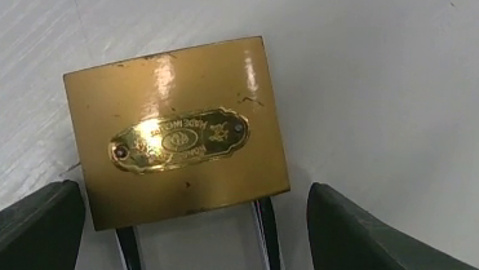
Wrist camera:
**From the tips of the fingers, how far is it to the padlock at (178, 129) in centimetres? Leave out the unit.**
2.2

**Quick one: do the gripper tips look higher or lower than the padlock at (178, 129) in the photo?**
lower

